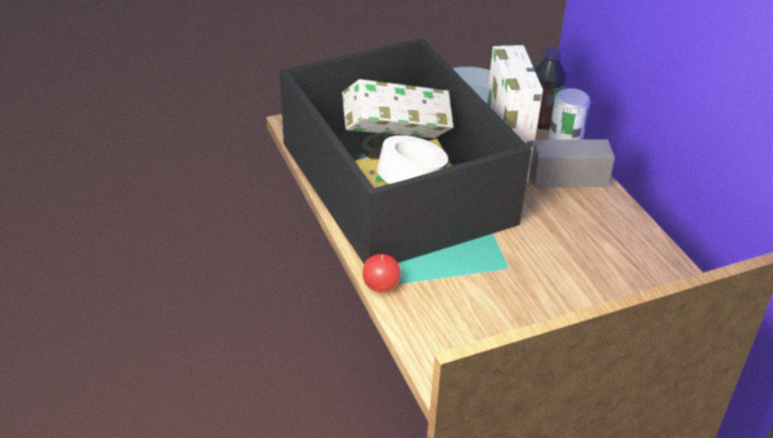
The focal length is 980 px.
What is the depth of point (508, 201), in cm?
170.3
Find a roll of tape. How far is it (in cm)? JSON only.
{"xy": [372, 142], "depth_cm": 177.2}
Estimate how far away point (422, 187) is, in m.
1.59
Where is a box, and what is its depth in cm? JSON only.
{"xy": [396, 109], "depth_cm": 172.9}
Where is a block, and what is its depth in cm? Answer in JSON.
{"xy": [572, 163], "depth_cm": 180.8}
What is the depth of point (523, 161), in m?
1.66
